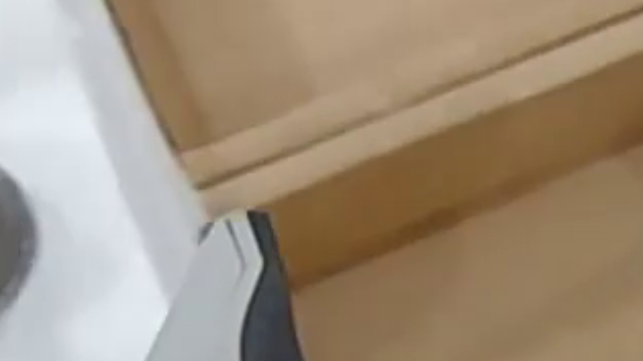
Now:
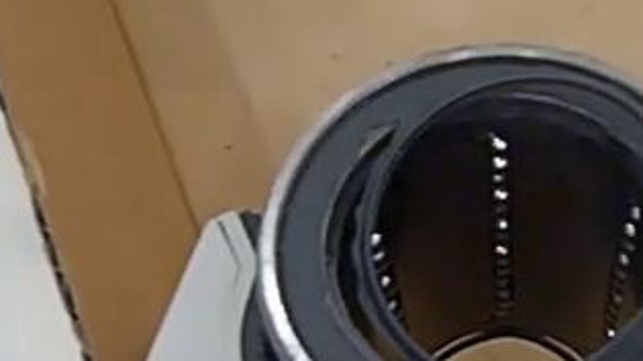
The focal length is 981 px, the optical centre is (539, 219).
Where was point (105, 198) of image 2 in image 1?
out of view
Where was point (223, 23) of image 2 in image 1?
out of view
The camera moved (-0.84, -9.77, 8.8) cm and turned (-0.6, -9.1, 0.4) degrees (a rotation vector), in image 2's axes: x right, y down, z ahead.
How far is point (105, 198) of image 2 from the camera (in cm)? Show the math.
Same point in image 1: out of view, so can't triangulate
Estimated depth ≈ 16.1 cm
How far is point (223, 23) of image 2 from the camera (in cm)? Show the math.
Same point in image 1: out of view, so can't triangulate
Estimated depth ≈ 21.4 cm
